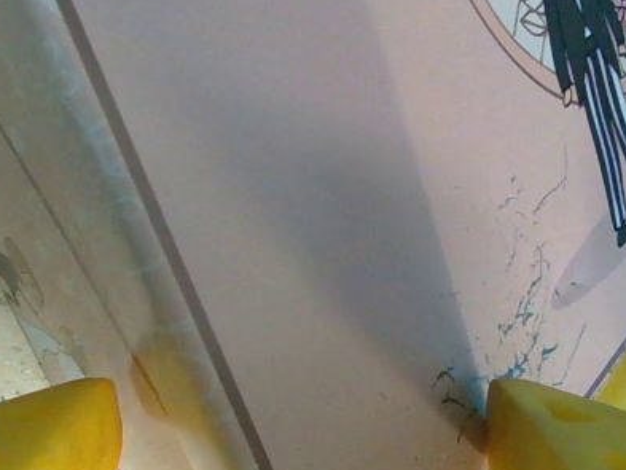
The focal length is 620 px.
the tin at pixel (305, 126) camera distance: 76mm
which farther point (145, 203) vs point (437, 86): point (437, 86)
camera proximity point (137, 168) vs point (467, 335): point (137, 168)
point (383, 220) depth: 84mm
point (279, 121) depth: 74mm
